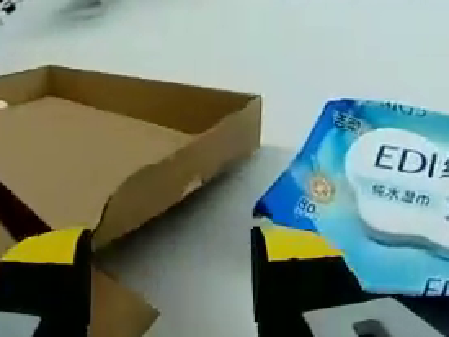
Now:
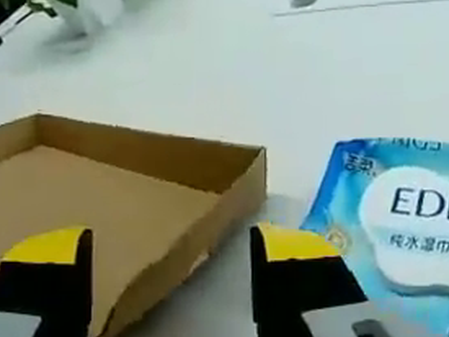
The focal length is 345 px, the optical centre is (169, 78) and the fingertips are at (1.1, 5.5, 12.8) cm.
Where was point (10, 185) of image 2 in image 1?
[20, 129]
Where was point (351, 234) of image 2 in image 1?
[335, 182]
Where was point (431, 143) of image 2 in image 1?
[417, 109]
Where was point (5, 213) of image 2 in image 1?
[11, 150]
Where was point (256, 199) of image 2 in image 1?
[249, 143]
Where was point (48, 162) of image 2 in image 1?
[57, 110]
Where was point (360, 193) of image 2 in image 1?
[346, 147]
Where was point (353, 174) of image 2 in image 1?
[341, 131]
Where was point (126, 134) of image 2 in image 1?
[135, 83]
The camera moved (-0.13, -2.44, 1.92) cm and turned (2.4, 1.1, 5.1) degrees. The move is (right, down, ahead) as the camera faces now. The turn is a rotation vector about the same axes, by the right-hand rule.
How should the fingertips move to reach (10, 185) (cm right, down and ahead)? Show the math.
Same point in image 1: (20, 129)
Lens distortion: too large to triangulate
Depth by eye: about 29.5 cm
Right of the camera: about -15.3 cm
Down from the camera: about 10.3 cm
Offset = (right, down, depth) - fingertips = (-15.3, 10.3, 29.5) - (1.1, 5.5, 12.8) = (-16.4, 4.8, 16.7) cm
Between the fingers? no
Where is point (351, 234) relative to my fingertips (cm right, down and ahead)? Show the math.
Same point in image 1: (335, 182)
Lens distortion: too large to triangulate
Depth by eye: about 14.3 cm
Right of the camera: about 9.1 cm
Down from the camera: about 7.8 cm
Offset = (right, down, depth) - fingertips = (9.1, 7.8, 14.3) - (1.1, 5.5, 12.8) = (8.0, 2.3, 1.5) cm
Between the fingers? no
